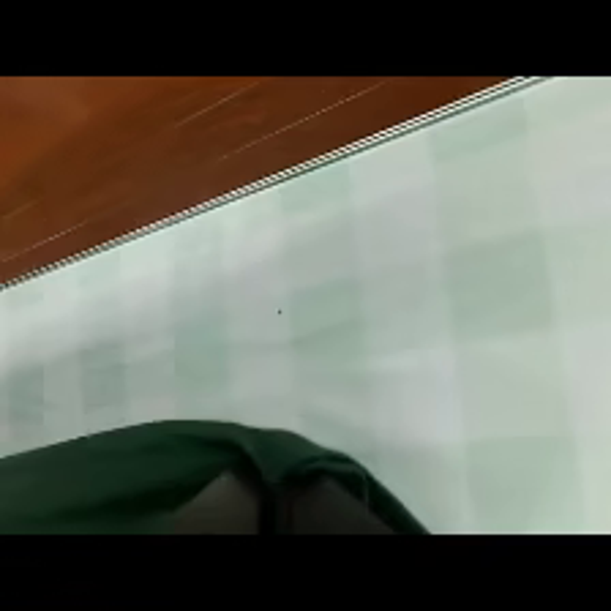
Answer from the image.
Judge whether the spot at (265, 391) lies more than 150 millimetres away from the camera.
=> yes
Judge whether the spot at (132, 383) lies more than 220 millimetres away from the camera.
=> yes
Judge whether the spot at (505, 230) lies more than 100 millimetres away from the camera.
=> yes
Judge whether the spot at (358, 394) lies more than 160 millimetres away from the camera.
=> yes
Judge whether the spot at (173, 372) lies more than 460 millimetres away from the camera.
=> no
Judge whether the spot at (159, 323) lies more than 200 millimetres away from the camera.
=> yes
